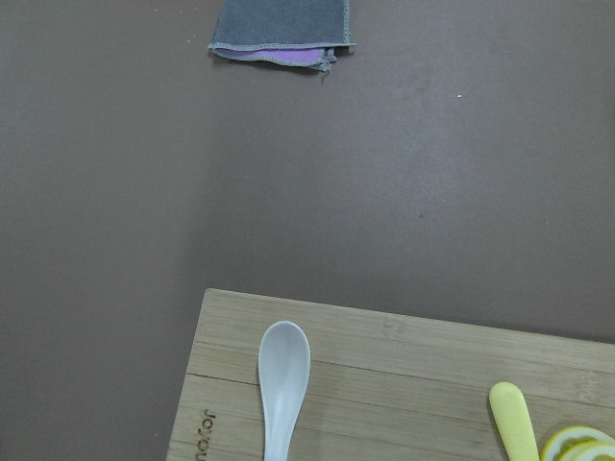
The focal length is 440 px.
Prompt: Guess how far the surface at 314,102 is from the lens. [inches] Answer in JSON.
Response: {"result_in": 16.2}

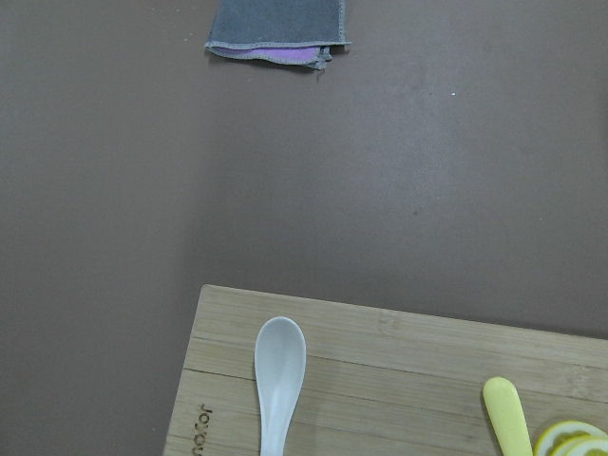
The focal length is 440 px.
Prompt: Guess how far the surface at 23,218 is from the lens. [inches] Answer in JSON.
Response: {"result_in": 15.3}

